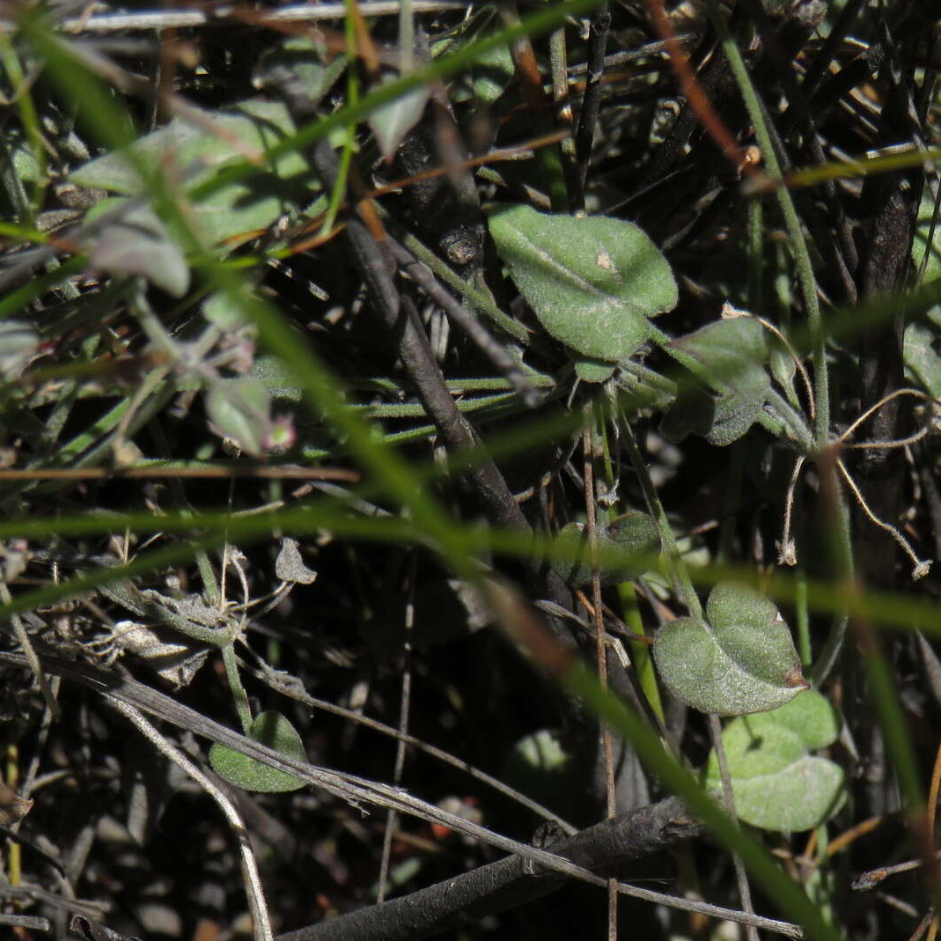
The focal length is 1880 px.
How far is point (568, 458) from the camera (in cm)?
24.3
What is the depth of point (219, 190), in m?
0.204
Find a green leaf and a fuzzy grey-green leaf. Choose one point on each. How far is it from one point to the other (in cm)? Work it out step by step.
Green leaf: at (204, 158), depth ≈ 20.6 cm
Fuzzy grey-green leaf: at (586, 278), depth ≈ 22.5 cm
Offset in the image plane ≈ 4.2 cm
Depth offset = 22.5 - 20.6 = 1.9 cm
Total distance = √(offset in the image plane² + depth offset²) = √(4.2² + 1.9²) = 4.6 cm
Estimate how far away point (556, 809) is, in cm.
27.5
